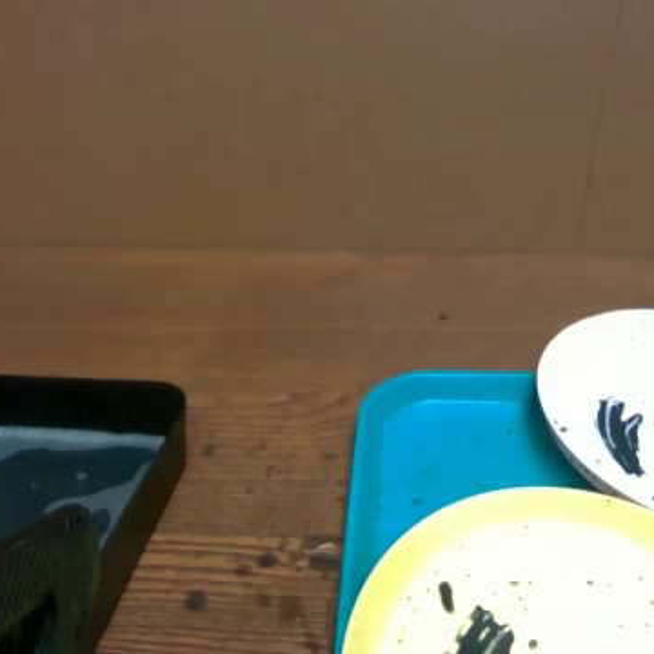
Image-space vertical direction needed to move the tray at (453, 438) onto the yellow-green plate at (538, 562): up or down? down
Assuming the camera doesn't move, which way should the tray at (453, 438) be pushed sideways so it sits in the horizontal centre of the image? left
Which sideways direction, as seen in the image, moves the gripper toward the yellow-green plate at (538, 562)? right
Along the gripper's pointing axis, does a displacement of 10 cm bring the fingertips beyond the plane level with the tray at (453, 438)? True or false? false
